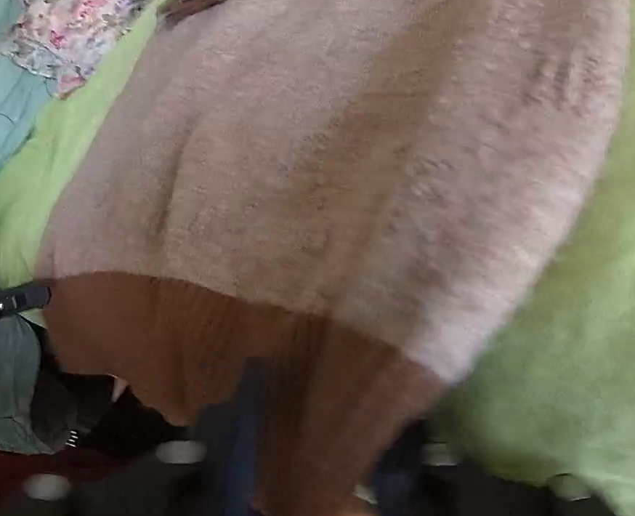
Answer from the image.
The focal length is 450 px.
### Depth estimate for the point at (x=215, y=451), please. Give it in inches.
3.2 in

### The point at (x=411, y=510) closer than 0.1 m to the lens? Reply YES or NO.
YES

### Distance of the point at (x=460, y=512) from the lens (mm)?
65 mm

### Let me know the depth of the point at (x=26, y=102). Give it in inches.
25.5 in

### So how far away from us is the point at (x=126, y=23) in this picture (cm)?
66.7 cm

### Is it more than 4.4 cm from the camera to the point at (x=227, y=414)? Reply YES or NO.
YES

